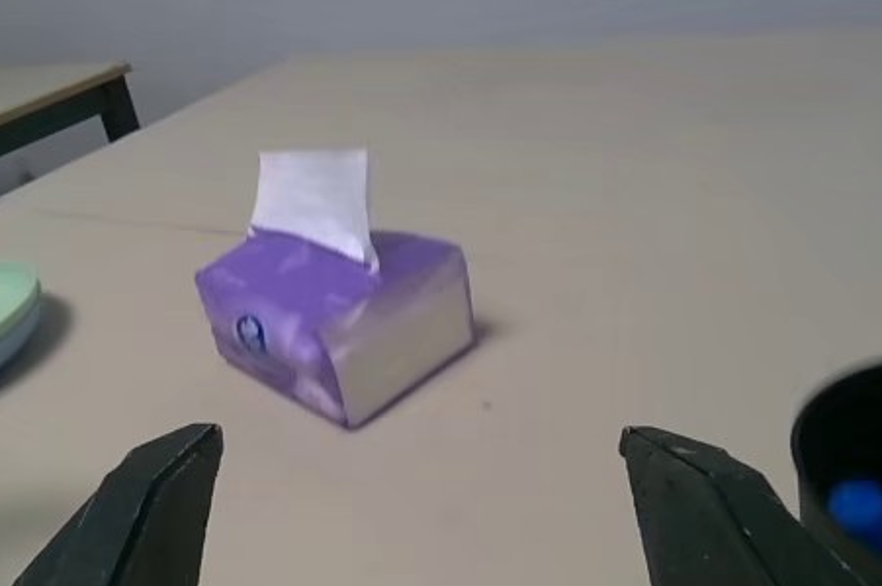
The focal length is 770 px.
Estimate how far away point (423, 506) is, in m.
0.329
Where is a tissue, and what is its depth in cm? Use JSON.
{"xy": [337, 313], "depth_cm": 36.2}
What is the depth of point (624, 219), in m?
0.527
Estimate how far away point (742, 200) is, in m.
0.521
